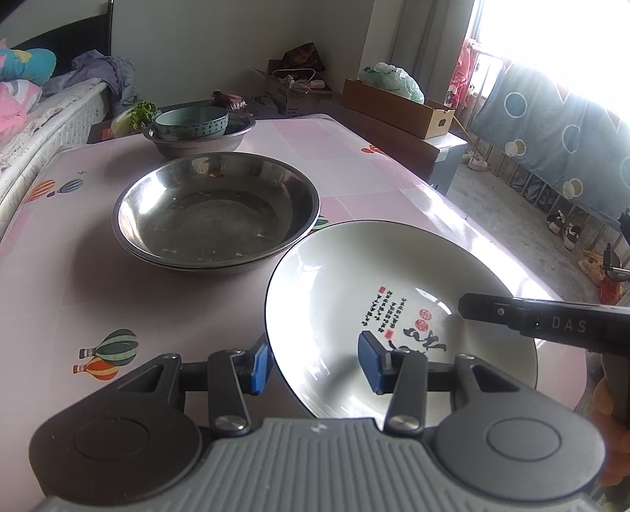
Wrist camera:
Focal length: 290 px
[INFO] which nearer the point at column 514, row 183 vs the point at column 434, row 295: The point at column 434, row 295
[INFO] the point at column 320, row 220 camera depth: 0.316 m
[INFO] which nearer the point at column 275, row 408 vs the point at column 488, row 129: The point at column 275, row 408
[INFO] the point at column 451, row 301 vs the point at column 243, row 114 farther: The point at column 243, row 114
